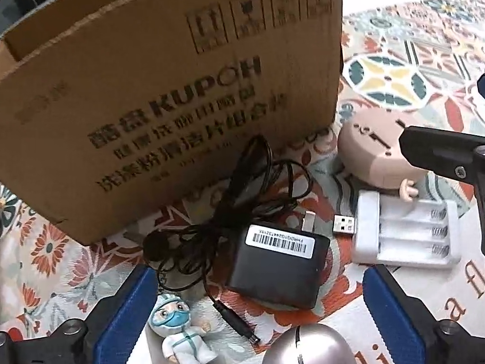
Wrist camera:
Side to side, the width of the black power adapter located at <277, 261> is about 48 millimetres.
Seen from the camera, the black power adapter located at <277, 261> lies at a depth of 154 millimetres.
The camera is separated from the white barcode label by 160 millimetres.
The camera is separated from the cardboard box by 128 millimetres.
